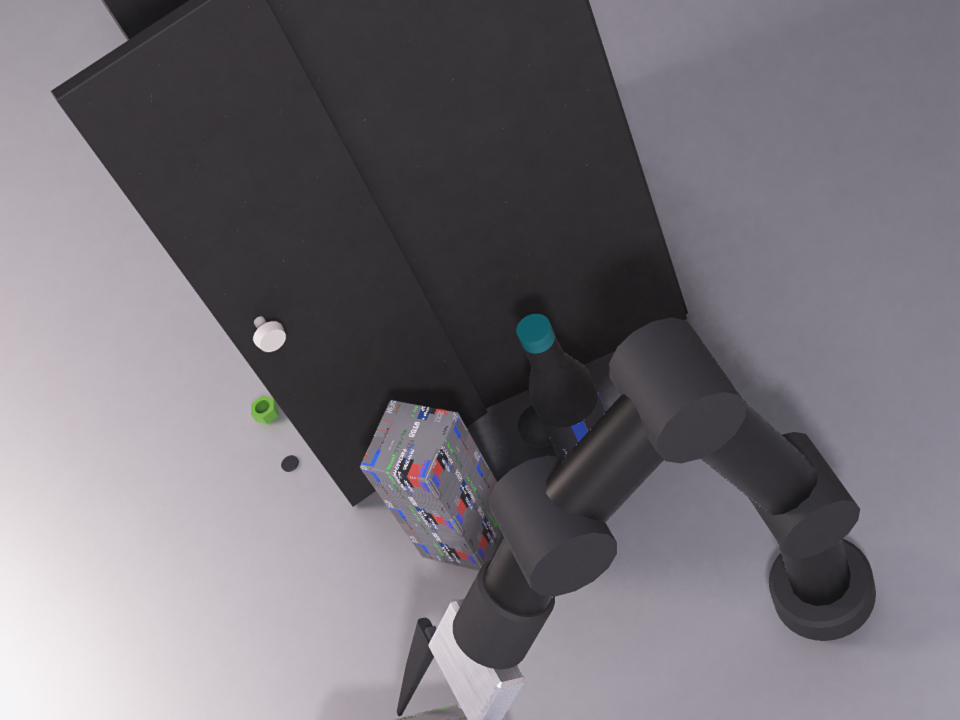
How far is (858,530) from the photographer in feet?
4.682

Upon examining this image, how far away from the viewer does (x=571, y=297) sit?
1.531 metres

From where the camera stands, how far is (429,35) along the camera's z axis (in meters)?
1.241

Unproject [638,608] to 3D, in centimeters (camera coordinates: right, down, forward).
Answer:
(14.5, 22.7, 144.7)

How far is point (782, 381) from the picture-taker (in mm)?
1537

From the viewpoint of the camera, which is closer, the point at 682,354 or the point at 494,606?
the point at 682,354

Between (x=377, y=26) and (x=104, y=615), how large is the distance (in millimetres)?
719

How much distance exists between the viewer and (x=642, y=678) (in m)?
1.408

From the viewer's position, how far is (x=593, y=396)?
1437 mm

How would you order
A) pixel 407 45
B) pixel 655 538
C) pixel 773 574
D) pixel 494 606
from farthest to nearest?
pixel 655 538, pixel 773 574, pixel 407 45, pixel 494 606

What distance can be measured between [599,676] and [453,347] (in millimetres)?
343

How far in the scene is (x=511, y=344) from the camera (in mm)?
1557

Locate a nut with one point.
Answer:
(260,406)

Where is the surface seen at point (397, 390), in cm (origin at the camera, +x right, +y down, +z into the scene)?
(-7.9, 2.9, 151.8)

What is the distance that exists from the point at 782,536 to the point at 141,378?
2.750 feet

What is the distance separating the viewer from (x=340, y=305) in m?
1.404

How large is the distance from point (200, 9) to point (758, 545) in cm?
69.3

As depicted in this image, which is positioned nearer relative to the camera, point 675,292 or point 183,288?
point 675,292
